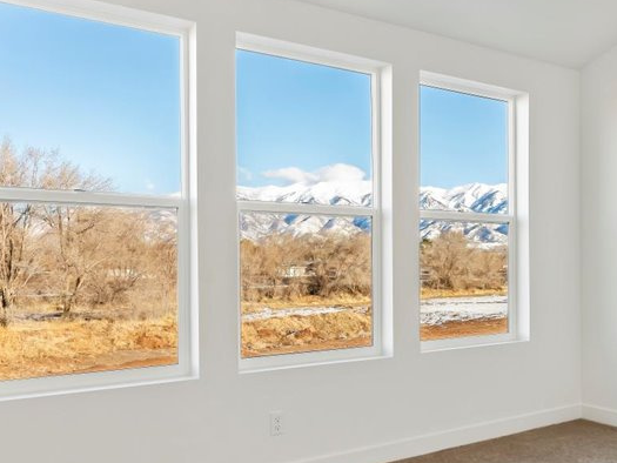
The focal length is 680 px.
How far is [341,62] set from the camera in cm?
414

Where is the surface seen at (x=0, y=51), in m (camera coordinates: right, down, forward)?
(-1.31, -0.79, 3.41)

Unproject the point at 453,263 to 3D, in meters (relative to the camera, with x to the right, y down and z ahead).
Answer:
(0.99, 0.22, 4.51)

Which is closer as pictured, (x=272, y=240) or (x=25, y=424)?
(x=25, y=424)

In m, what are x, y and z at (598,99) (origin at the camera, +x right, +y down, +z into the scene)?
(2.13, -0.98, 4.72)

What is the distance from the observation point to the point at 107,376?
3.50 meters

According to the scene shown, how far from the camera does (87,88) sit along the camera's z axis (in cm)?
355

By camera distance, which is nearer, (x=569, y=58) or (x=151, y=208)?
(x=151, y=208)

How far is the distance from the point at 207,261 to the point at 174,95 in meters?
0.87

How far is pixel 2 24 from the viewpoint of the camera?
342 cm

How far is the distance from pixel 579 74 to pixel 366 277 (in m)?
2.34

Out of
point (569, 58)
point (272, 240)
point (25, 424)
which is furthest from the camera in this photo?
point (569, 58)

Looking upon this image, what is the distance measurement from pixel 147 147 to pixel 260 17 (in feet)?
2.99

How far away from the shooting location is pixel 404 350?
13.5 ft

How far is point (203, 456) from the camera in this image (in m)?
3.53

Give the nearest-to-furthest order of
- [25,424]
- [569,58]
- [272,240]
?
[25,424]
[272,240]
[569,58]

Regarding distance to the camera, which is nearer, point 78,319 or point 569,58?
point 78,319

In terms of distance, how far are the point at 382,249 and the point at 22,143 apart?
1.93 meters

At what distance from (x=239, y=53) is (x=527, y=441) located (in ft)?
9.77

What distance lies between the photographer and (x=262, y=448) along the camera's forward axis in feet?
12.0

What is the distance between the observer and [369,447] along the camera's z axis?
395 cm

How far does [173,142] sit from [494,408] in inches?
103

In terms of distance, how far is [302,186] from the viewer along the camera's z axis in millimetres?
4024
